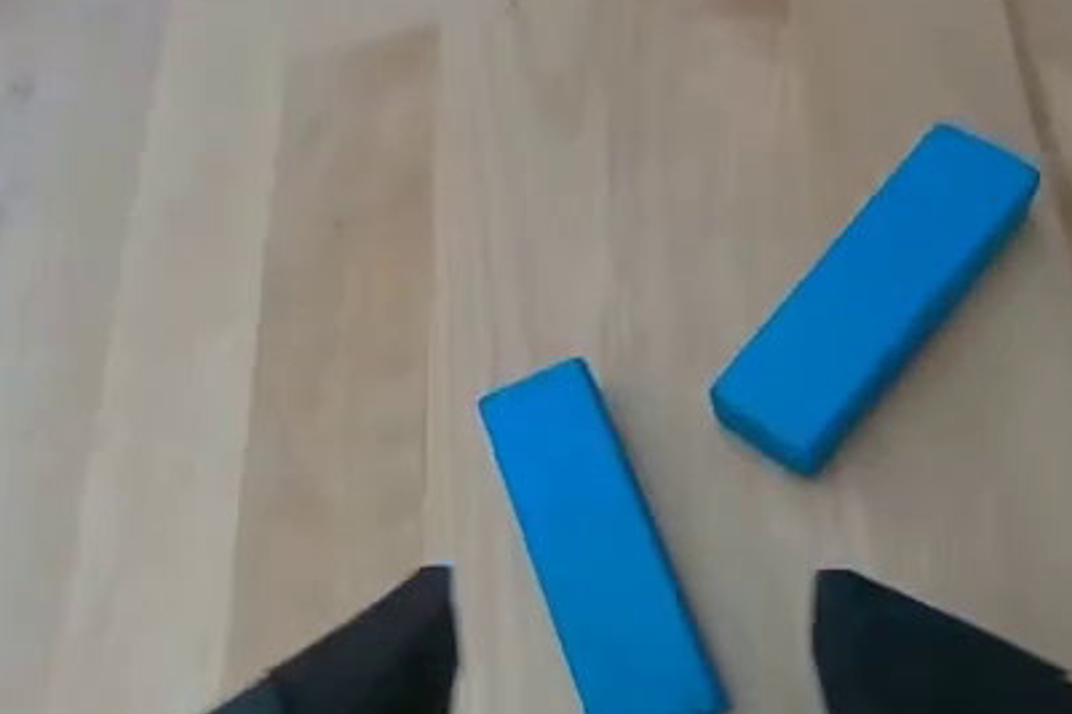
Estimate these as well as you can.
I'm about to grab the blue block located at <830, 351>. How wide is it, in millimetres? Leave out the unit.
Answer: 26
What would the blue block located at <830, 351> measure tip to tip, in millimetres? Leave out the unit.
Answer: 78
